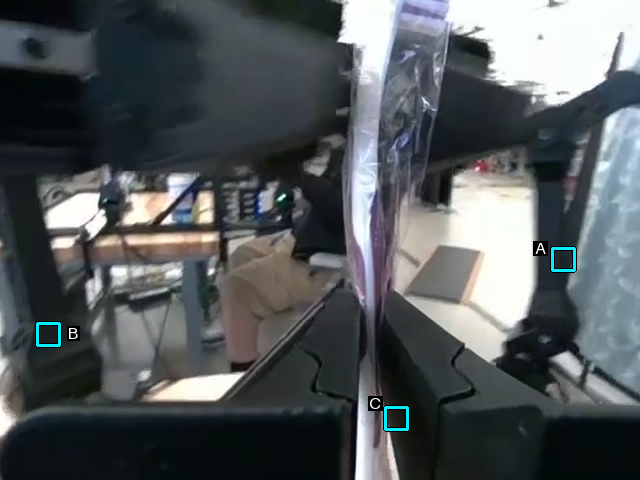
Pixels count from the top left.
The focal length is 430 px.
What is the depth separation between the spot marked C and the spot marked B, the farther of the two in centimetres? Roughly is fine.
36
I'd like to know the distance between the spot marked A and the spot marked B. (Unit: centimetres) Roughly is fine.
61
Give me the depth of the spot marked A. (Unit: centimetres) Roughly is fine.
56
